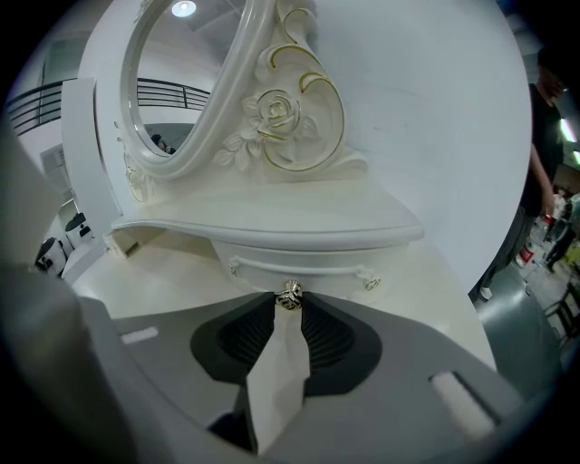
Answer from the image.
Question: What's the range from the camera to the metal knob? Tell me briefly.
Answer: Approximately 10.0 cm.

Question: Is the spot at (x=272, y=118) or is the spot at (x=213, y=165) the farther one from the camera? Answer in a sentence.
Answer: The spot at (x=213, y=165) is further.

Question: Distance, the spot at (x=342, y=126) to the spot at (x=349, y=146)? Tell me briefly.
Answer: About 3.4 cm apart.

